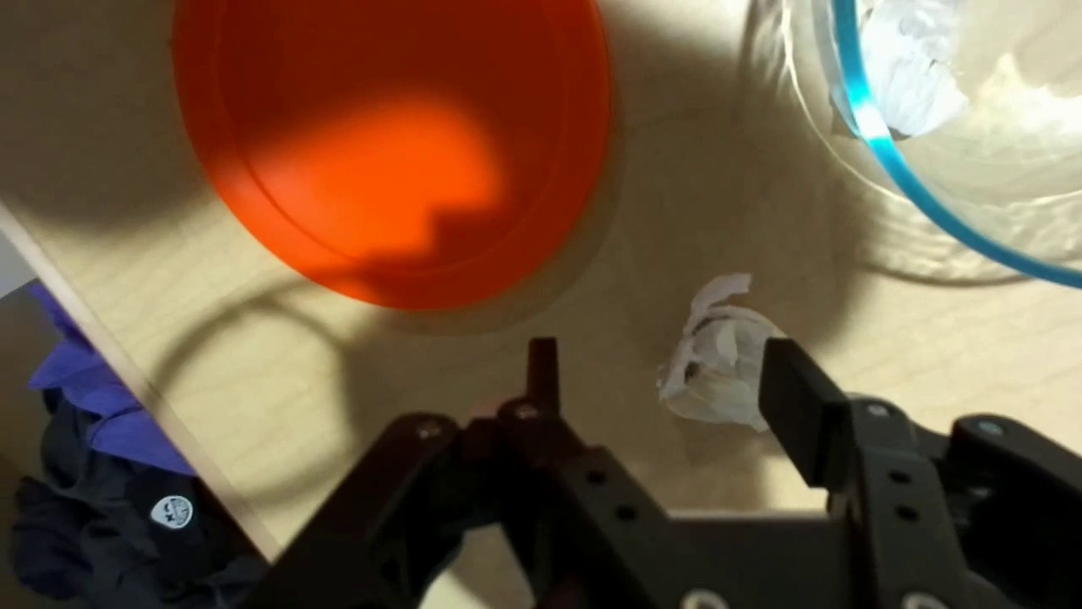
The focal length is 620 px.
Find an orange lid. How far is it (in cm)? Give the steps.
Location: (396, 121)
Edges: (197, 154), (603, 154)
Size in the image = 603 - 197 = 406 px
Real size ≈ 15.4 cm
Depth = focal length × real size / size in the image = 620 × 15.4 / 406 = 23.5 cm
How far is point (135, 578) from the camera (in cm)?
64.8
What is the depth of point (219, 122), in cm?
23.2
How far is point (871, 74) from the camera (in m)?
0.19
